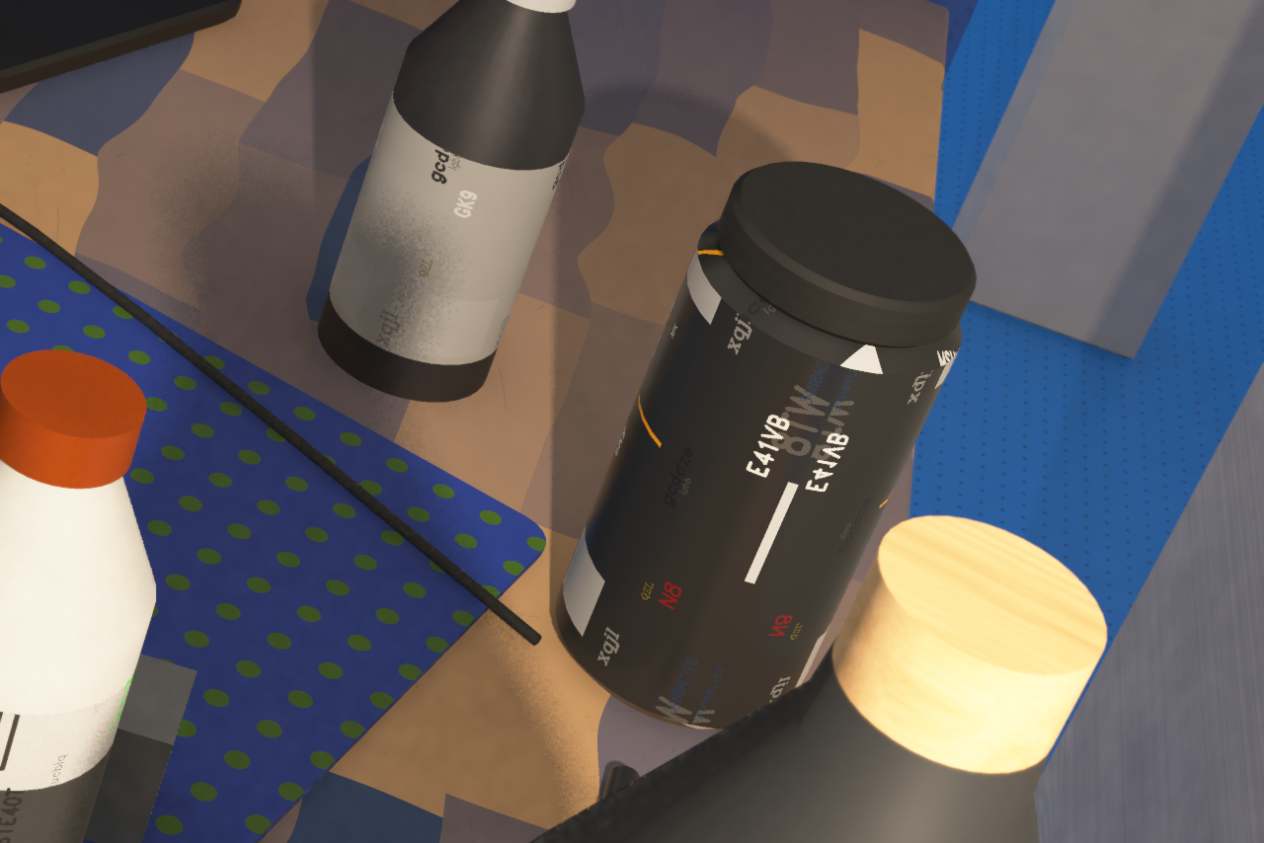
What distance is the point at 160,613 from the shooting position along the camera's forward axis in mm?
794

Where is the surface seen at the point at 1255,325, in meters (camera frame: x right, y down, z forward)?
(0.619, -0.096, 2.891)

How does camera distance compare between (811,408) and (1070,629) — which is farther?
(811,408)

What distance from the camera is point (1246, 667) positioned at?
1.281m

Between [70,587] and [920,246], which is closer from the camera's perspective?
[70,587]

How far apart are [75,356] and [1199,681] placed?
2.762 feet

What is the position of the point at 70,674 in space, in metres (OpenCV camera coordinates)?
(-0.116, 0.052, 0.603)

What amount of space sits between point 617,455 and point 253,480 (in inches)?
4.53

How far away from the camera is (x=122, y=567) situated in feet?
1.991

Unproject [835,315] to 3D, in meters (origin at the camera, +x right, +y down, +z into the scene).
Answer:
(0.053, -0.028, 0.754)

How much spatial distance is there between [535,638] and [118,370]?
254mm

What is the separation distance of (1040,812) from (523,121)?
77.8cm

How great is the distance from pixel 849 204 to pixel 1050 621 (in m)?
0.443

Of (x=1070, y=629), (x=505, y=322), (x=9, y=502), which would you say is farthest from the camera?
(x=505, y=322)

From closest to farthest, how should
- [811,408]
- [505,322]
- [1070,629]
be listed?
[1070,629] < [811,408] < [505,322]

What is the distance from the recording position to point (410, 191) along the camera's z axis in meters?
0.888

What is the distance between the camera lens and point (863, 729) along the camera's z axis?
0.355 meters

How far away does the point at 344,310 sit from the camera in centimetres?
92.0

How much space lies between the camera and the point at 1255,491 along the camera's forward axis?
4.472ft

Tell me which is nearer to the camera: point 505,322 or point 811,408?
point 811,408

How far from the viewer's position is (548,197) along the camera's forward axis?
90.2 centimetres

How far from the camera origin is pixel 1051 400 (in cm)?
262.8

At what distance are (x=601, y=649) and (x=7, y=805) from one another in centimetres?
24.0
